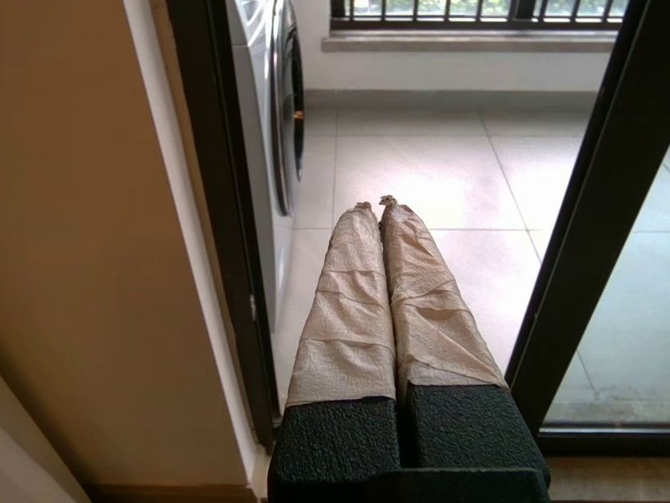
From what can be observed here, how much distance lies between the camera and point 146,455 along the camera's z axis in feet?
2.79

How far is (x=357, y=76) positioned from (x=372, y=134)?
1.008 feet

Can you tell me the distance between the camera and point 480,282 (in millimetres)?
1431

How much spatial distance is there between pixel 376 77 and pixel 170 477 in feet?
5.79

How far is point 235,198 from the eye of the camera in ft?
1.98

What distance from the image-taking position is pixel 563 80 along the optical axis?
7.096 feet

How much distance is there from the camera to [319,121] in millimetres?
2110

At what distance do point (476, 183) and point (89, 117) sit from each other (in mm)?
1516

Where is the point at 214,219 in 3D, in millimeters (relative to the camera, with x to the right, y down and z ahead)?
(-147, -38, 623)

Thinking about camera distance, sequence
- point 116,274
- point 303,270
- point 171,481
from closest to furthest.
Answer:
1. point 116,274
2. point 171,481
3. point 303,270

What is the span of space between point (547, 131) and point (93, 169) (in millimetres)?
1942

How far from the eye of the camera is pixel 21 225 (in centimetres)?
52.5

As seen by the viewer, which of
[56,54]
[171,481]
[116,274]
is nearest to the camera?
[56,54]

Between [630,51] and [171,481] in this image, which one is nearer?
[630,51]

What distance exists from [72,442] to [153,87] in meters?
0.65

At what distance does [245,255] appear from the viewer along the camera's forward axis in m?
0.67

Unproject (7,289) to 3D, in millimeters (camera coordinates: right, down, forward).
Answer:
(-381, 45, 587)

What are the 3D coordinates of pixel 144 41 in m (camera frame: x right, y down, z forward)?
(-0.160, -0.176, 0.426)

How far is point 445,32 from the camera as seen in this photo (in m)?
2.10

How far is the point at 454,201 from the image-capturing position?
5.590 feet

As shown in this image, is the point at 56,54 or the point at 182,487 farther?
the point at 182,487

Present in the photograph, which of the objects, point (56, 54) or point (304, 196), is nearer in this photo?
point (56, 54)

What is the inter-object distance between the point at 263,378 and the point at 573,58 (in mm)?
1944
